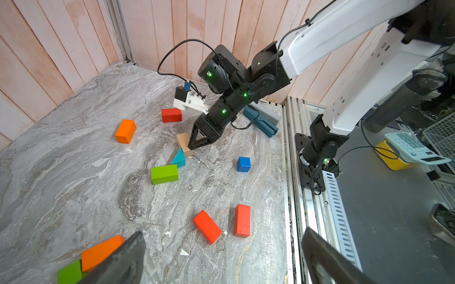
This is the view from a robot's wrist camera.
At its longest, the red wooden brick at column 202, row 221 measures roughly 6 centimetres.
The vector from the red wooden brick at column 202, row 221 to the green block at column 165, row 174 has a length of 13 centimetres.
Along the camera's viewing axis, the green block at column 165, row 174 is 38 centimetres out.
